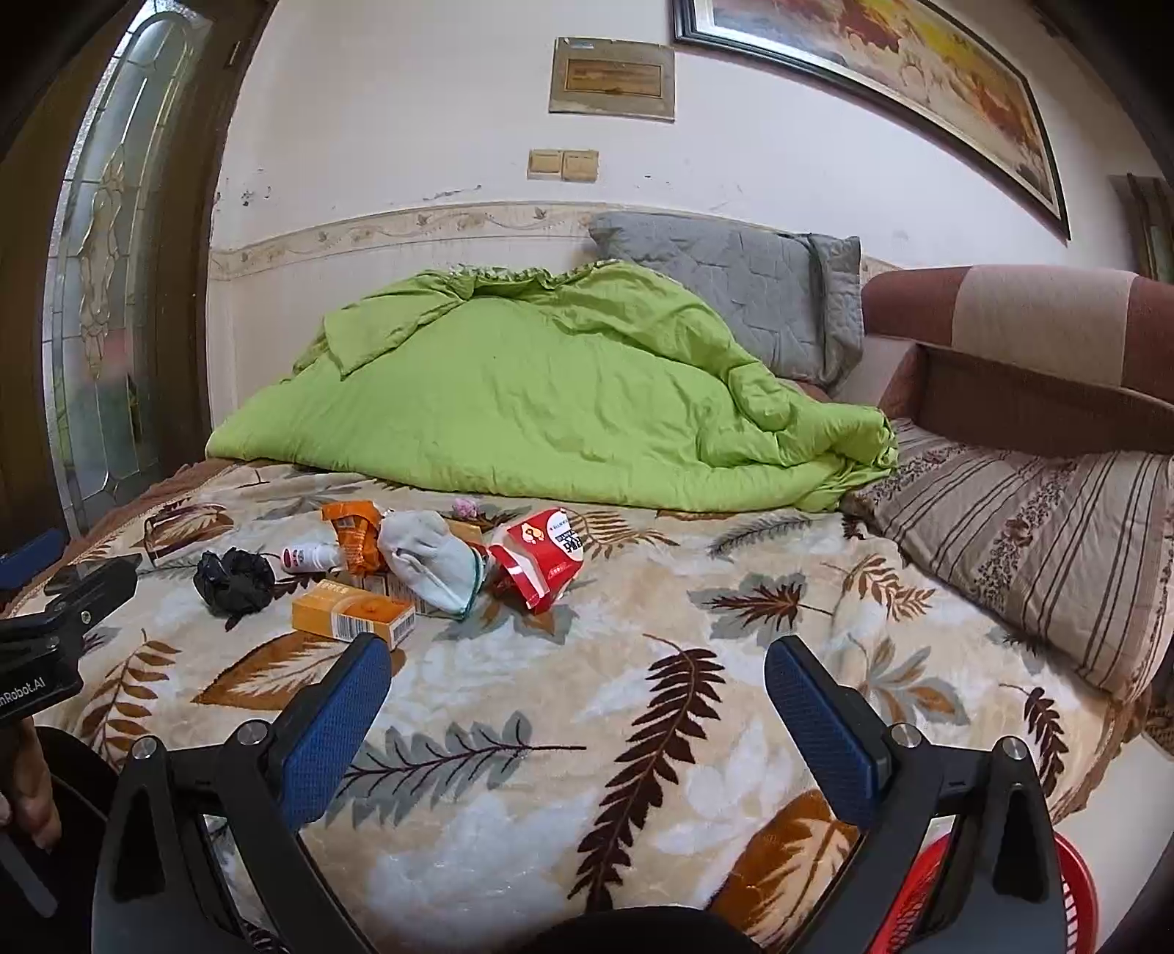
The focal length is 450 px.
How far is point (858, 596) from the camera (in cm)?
41.1
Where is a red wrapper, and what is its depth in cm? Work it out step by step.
Pixel: (540, 551)
Edge pixels: (518, 521), (565, 586)
Span in the image = √((565 - 518)² + (586 - 521)²) = 80 px
Real span ≈ 7.6 cm
Distance = focal length · real span / span in the image = 450 · 7.6 / 80 = 42.8 cm
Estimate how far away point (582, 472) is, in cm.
67.6
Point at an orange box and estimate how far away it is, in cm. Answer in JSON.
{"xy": [336, 610], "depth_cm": 32.3}
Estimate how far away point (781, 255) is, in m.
0.847
